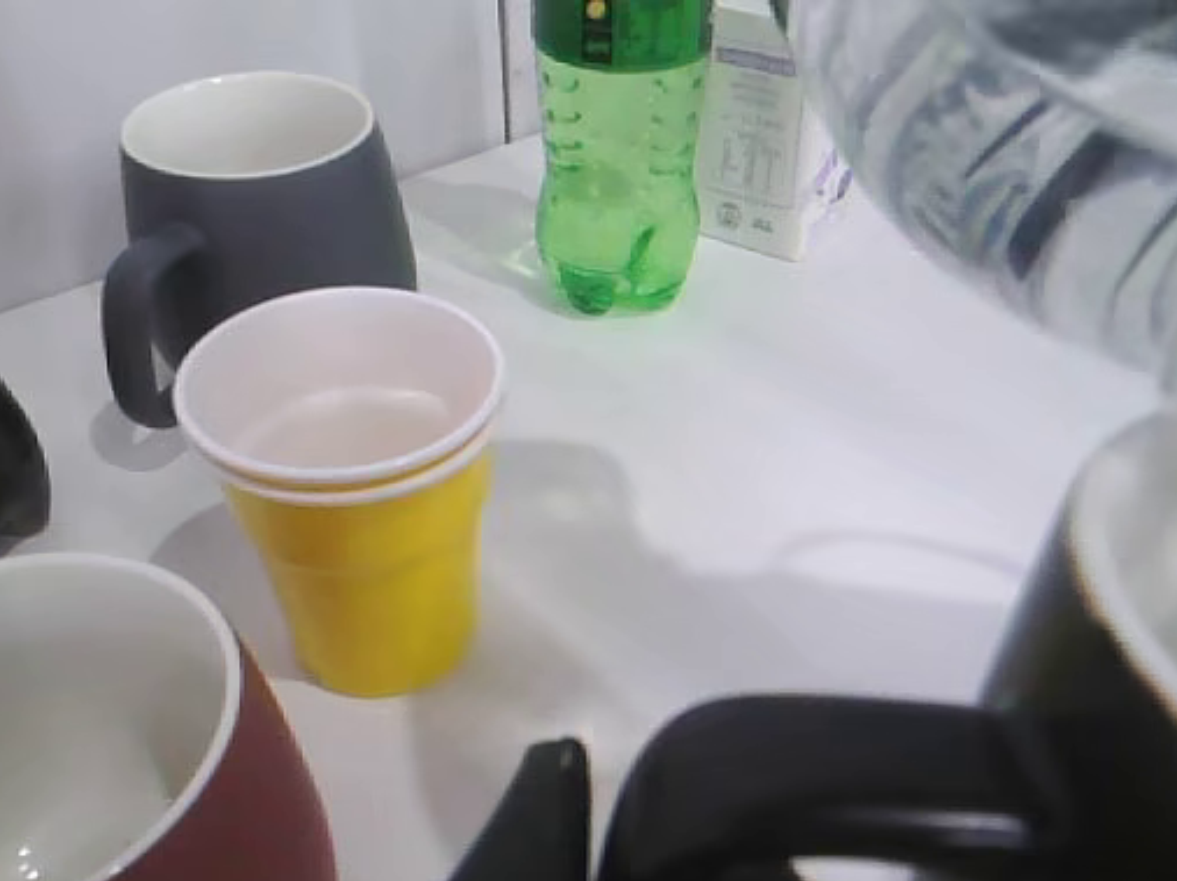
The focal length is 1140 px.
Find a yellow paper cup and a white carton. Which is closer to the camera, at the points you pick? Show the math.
Yellow paper cup: at (350, 491), depth ≈ 23.5 cm
White carton: at (757, 131), depth ≈ 44.2 cm
Comparison: 23.5 < 44.2
Closer: yellow paper cup
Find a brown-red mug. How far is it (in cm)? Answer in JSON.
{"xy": [50, 837], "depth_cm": 23.9}
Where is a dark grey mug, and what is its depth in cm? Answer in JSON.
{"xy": [257, 219], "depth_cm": 34.5}
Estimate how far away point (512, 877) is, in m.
0.09
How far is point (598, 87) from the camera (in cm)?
38.6
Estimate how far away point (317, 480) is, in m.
0.23
